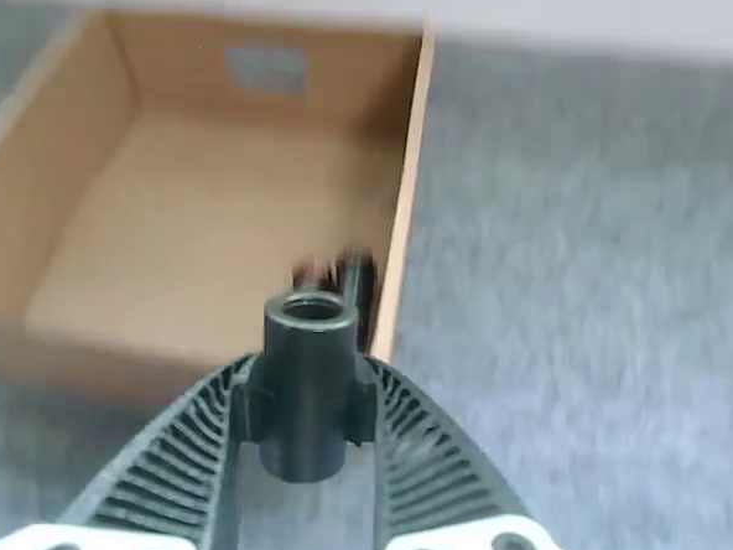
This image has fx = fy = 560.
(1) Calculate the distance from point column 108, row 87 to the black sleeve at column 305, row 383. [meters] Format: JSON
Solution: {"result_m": 0.275}
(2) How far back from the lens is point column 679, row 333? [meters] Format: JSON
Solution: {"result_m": 0.268}
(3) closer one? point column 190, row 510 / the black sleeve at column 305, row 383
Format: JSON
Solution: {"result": "point column 190, row 510"}
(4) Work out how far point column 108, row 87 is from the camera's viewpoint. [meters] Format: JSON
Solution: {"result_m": 0.315}
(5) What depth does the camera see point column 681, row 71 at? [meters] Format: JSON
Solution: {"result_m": 0.378}
